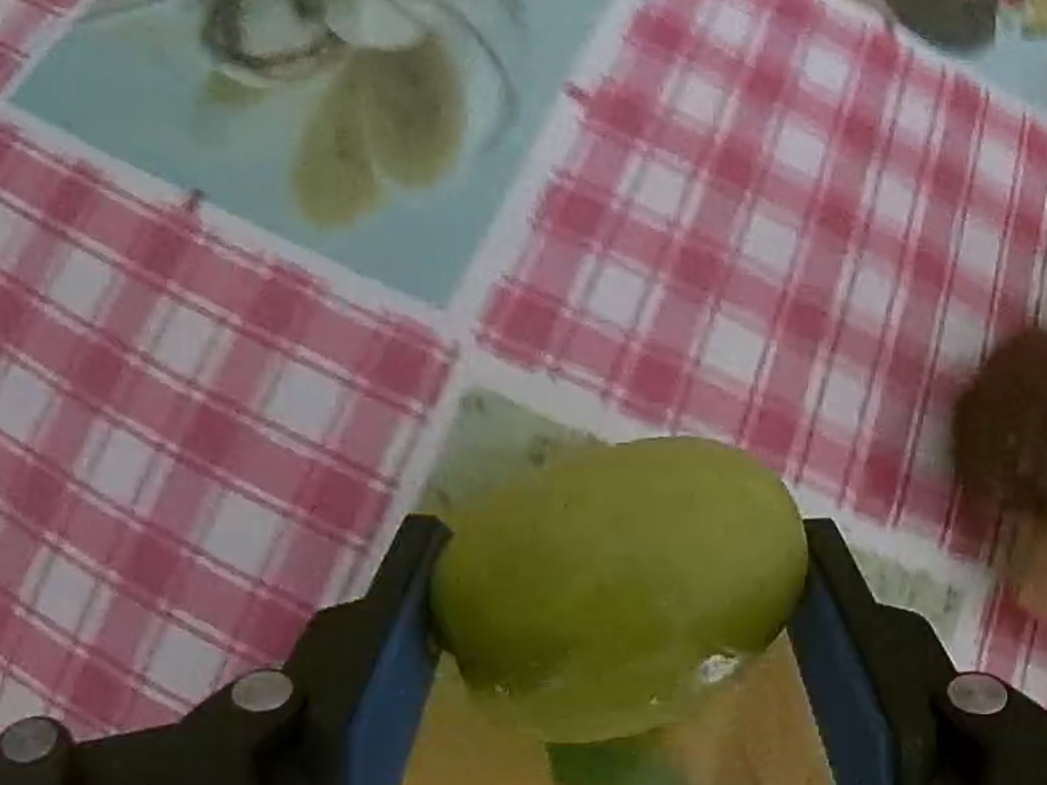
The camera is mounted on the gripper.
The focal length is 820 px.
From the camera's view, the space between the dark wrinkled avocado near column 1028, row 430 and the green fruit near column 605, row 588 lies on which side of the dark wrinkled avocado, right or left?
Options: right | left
left
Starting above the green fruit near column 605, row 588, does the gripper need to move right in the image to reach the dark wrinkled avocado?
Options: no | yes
yes
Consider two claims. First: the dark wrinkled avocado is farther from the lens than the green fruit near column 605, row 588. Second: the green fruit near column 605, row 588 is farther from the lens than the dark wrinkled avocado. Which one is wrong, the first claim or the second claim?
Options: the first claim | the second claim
the second claim
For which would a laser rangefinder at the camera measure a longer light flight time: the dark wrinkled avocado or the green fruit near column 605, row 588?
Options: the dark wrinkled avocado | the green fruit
the dark wrinkled avocado
